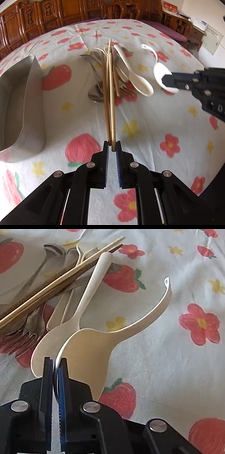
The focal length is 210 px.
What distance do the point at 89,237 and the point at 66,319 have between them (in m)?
0.152

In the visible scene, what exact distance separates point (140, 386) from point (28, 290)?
0.495 ft

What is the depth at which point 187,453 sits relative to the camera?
0.210ft

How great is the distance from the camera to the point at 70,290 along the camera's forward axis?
0.706 ft

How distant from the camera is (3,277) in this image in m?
0.216

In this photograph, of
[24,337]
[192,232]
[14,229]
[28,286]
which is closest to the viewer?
[24,337]

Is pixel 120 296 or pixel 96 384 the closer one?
pixel 96 384

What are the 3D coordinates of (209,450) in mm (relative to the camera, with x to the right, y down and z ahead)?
(91, 96, 156)

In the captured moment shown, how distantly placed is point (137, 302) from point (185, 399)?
11.2cm

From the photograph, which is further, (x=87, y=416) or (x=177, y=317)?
(x=177, y=317)

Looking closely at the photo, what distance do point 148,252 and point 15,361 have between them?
225 millimetres

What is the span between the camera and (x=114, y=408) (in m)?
0.165

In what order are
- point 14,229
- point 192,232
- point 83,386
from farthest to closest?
point 192,232 > point 14,229 > point 83,386

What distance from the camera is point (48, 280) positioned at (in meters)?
0.217

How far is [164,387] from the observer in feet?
0.593

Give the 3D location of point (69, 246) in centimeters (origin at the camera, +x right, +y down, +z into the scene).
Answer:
(-5.5, -12.8, 26.2)

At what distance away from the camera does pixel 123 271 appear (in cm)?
25.0

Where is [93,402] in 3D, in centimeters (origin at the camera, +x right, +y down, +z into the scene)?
(-0.7, 2.6, 8.8)

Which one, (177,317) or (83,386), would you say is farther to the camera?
(177,317)

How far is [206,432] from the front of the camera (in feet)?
0.540

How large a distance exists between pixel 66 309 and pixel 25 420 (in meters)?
0.144

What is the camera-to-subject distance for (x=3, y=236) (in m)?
0.259

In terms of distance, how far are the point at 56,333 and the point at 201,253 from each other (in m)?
0.273
